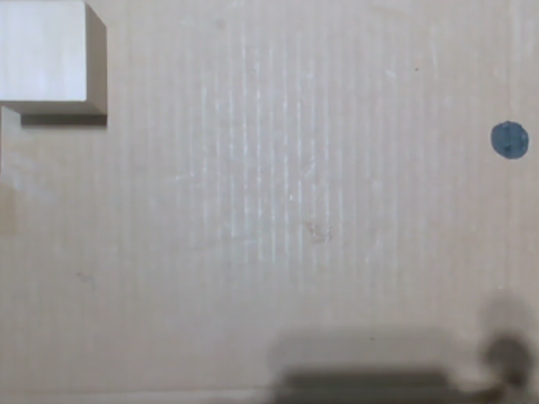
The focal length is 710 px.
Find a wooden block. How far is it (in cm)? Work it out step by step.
Position in the image: (48, 32)
Edge pixels: (48, 0), (48, 114)
Size in the image = 114 - 0 = 114 px
Real size ≈ 5.7 cm
Distance from the camera = focal length × real size / size in the image = 710 × 5.7 / 114 = 35.5 cm
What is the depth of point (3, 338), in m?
0.417
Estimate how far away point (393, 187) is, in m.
0.415
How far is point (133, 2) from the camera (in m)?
0.411
